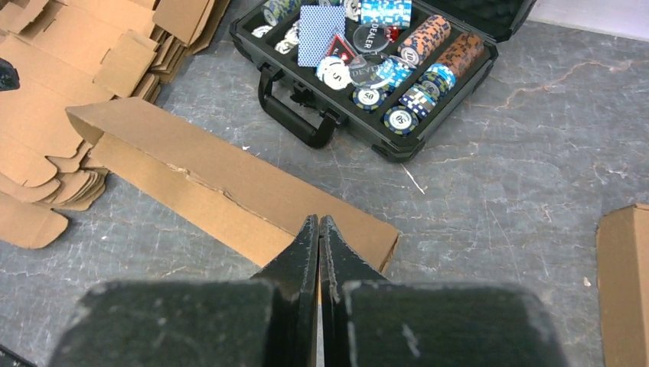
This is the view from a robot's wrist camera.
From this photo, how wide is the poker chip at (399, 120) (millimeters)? 39 millimeters
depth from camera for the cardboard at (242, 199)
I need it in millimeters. 214 millimeters
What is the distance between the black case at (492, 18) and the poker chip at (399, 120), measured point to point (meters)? 0.182 meters
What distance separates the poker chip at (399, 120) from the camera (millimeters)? 407 millimeters
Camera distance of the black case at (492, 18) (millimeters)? 421 millimeters
